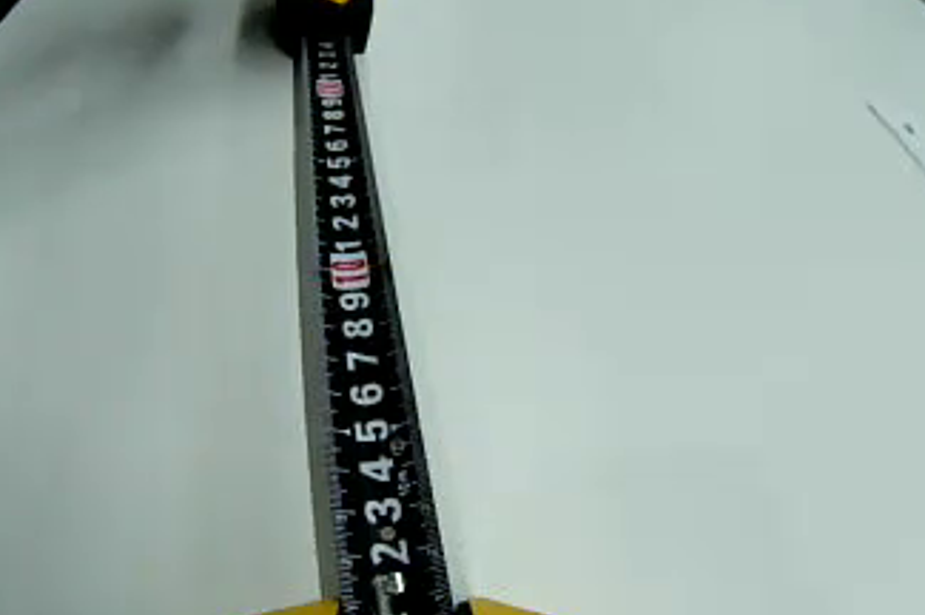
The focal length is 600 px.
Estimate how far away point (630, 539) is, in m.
0.139
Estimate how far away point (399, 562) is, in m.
0.118
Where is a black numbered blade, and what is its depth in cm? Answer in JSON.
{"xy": [371, 465], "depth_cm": 13.4}
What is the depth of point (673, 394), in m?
0.165
